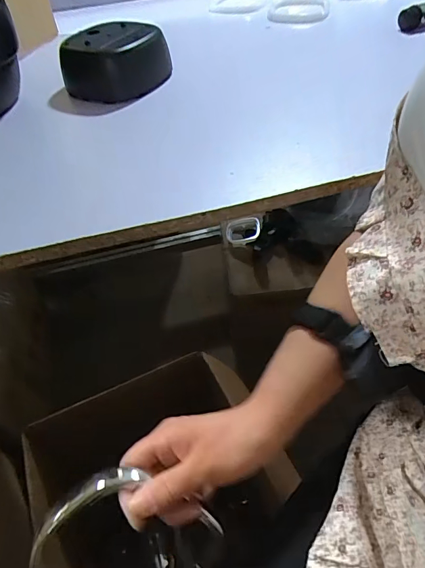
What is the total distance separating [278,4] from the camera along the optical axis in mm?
767

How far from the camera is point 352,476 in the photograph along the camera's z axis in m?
0.336

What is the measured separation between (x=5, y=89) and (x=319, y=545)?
2.095 ft

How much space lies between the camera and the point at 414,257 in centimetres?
21.0

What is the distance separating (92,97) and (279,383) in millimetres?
459

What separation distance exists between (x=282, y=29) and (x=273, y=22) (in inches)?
0.99

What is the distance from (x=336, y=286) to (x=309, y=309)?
0.039 meters

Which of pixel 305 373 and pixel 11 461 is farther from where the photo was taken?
pixel 11 461

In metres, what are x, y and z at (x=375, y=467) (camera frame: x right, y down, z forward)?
(0.138, 0.156, 0.337)

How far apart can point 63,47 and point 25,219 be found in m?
0.279

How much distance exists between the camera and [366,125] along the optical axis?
0.929 meters

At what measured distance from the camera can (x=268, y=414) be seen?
32.3 centimetres

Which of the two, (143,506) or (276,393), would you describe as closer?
(143,506)

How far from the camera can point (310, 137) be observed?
91.2 cm

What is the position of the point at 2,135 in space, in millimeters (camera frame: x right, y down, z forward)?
(-290, -205, 547)

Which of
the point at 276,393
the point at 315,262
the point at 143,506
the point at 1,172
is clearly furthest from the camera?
the point at 315,262

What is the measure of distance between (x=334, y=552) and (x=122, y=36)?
0.623m

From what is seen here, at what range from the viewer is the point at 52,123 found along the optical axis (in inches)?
21.67

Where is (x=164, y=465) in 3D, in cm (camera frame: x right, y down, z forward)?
(-3.9, 14.6, 32.0)

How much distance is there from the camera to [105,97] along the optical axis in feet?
1.777

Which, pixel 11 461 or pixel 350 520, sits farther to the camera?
pixel 11 461

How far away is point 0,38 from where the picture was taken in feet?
1.629

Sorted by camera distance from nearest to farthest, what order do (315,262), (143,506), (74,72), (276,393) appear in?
(143,506) < (276,393) < (74,72) < (315,262)
